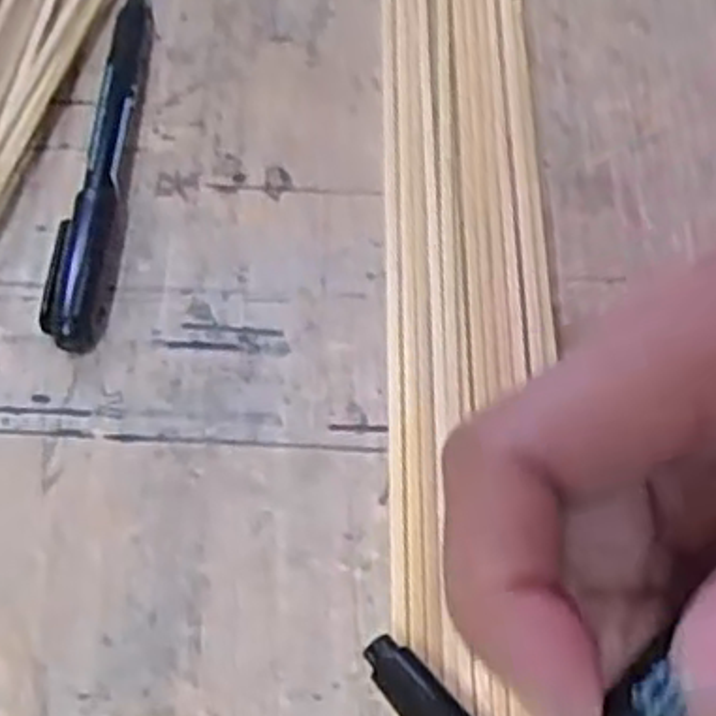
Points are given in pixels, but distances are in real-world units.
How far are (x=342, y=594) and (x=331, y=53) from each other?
16.9 cm

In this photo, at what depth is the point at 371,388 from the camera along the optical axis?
10.57 inches

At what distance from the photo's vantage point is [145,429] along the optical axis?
0.258 m

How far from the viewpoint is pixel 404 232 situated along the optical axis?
0.973 feet

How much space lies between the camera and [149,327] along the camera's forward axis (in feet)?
0.901

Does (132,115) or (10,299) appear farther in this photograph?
(132,115)

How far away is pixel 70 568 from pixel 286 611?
0.047 m

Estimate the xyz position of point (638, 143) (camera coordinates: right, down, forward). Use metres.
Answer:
(0.075, -0.057, 0.320)

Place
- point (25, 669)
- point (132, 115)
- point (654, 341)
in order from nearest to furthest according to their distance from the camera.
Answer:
point (654, 341) → point (25, 669) → point (132, 115)

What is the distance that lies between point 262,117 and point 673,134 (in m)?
0.112

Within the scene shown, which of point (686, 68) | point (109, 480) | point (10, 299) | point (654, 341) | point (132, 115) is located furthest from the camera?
point (686, 68)

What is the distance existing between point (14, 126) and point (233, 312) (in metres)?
0.090

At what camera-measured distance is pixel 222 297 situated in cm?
28.1

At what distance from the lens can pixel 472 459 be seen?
0.157 m

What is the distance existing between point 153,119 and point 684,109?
147mm

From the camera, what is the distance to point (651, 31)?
350 millimetres

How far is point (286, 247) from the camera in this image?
0.292 meters

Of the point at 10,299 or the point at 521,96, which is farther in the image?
the point at 521,96

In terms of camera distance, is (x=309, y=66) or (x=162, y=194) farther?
(x=309, y=66)

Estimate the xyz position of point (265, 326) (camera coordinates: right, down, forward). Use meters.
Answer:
(-0.023, -0.008, 0.277)

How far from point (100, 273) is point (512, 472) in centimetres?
15.7

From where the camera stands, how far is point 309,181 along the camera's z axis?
0.306m

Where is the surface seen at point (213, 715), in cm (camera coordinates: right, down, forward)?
(-2.9, 7.1, 21.9)
